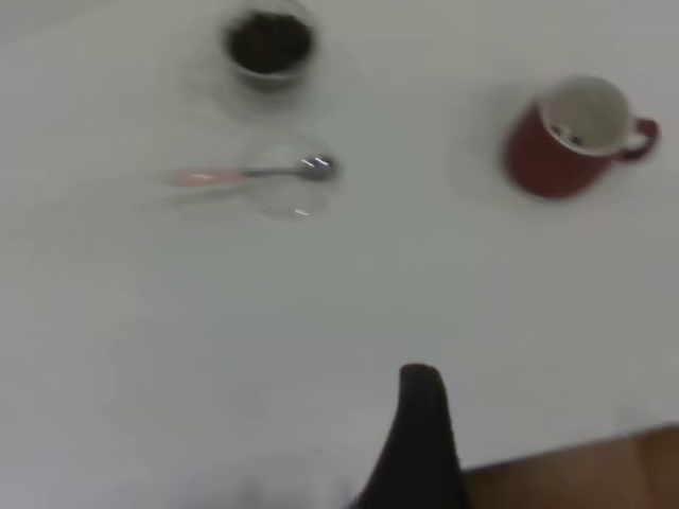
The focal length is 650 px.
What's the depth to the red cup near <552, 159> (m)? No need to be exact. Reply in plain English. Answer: The depth is 0.54m.
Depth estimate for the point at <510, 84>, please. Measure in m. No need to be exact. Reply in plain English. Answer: The camera is 0.65m from the point at <510, 84>.
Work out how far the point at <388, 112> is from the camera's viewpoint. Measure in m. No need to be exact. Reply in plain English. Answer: It's 0.63m away.
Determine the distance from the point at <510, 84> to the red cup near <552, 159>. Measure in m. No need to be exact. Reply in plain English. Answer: roughly 0.14m
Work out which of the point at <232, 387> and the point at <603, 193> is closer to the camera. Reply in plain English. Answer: The point at <232, 387>.
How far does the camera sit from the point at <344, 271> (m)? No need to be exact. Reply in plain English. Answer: Maybe 0.57m.
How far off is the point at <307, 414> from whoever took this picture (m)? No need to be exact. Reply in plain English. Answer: It's 0.53m away.
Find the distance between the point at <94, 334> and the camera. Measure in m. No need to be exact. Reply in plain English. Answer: 0.54m, roughly.
